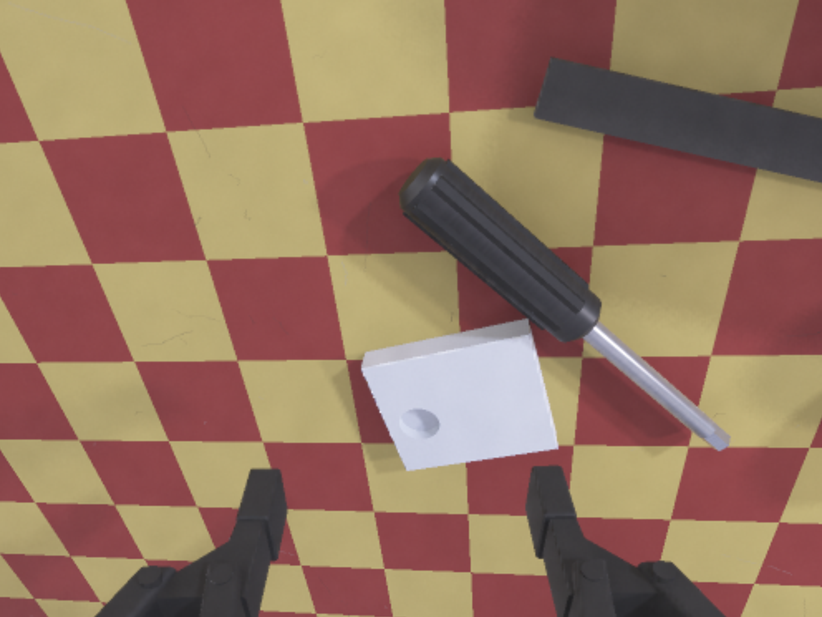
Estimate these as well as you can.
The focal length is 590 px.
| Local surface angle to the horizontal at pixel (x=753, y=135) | 0 deg |
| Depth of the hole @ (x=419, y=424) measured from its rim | 0.005 metres |
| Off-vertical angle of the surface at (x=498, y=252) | 83 deg |
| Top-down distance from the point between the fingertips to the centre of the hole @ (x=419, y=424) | 0.042 metres |
